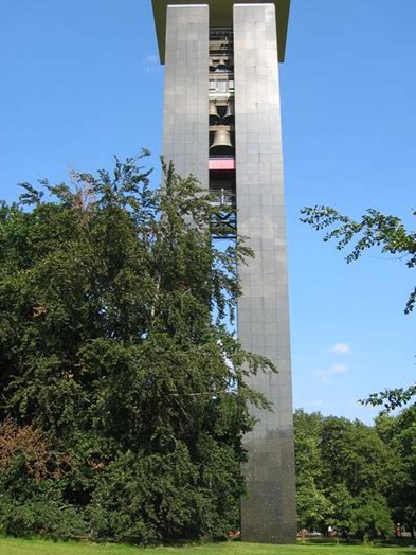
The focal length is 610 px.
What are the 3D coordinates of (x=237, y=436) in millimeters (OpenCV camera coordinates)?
(1182, 6336, 24439)

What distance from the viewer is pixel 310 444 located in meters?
47.0

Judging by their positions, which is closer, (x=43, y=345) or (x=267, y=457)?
(x=43, y=345)

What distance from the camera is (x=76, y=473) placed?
1984cm

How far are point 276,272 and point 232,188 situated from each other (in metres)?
6.45

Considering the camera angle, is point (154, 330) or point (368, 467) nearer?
point (154, 330)

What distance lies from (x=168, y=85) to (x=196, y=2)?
632 centimetres

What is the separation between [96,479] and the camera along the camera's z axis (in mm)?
19619

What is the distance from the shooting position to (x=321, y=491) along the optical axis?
45150 millimetres

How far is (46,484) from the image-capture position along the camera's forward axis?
20042mm

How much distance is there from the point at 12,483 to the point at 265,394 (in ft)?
37.9

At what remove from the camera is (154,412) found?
65.8 feet

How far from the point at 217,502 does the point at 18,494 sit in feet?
21.7

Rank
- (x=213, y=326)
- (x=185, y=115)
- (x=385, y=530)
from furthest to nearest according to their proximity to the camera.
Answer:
(x=385, y=530) → (x=185, y=115) → (x=213, y=326)

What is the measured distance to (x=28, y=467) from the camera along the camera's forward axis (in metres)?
19.9

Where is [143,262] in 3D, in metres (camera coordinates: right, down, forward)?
(-2.23, -0.53, 21.24)

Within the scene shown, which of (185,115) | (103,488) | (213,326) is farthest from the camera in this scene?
(185,115)

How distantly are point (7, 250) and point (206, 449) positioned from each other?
11.0m

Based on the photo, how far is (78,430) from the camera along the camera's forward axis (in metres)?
20.4

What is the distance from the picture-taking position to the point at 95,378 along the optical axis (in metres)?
21.9

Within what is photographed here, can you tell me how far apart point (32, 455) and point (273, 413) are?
1113cm

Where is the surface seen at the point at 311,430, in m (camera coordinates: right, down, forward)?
(8.74, 12.89, 51.60)

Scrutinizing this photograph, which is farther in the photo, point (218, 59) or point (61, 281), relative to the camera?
point (218, 59)
